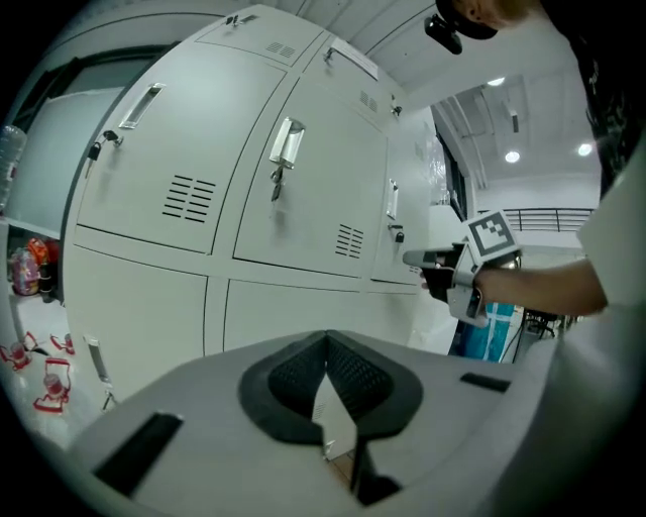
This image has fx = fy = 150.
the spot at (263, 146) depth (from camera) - 208 mm
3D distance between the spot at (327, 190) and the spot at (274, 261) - 164 mm
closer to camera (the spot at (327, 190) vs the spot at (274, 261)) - the spot at (274, 261)
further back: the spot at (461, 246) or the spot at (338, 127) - the spot at (338, 127)
